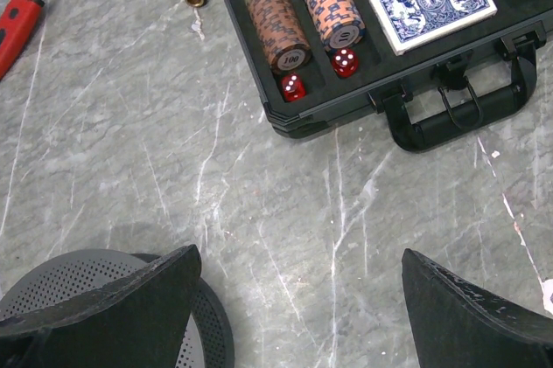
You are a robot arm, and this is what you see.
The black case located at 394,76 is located 22.8 centimetres from the end effector's fingertips.
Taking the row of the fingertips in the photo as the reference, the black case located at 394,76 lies above it.
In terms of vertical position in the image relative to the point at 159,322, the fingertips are further up.
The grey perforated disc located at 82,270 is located 24.5 centimetres from the end effector's fingertips.
